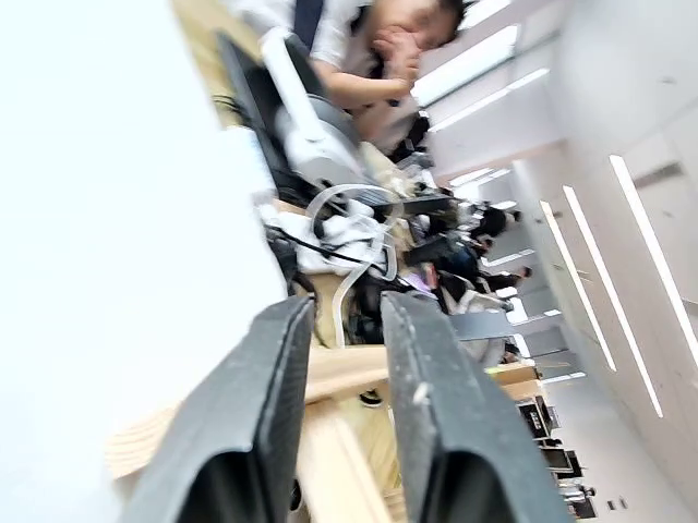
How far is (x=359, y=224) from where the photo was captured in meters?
0.553

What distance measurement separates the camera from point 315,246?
0.473m

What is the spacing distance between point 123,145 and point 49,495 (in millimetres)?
261

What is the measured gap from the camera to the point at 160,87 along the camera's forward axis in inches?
14.02

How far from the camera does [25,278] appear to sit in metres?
0.194

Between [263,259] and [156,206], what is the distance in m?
0.135

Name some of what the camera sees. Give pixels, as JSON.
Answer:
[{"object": "wooden bar", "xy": [340, 458]}]

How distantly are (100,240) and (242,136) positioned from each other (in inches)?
9.61

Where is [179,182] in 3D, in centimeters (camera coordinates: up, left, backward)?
(9.7, 16.7, -32.8)

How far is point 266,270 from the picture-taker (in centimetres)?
40.4

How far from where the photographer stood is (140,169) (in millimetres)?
293

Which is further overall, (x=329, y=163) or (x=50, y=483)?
(x=329, y=163)

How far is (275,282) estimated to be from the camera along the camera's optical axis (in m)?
0.412

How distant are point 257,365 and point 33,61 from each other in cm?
33.2

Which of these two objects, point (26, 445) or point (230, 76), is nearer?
point (26, 445)

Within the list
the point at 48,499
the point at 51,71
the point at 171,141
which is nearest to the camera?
the point at 48,499

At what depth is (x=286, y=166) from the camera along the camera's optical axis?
526 mm

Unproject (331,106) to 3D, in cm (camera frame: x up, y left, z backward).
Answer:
(26.9, 2.7, -51.0)
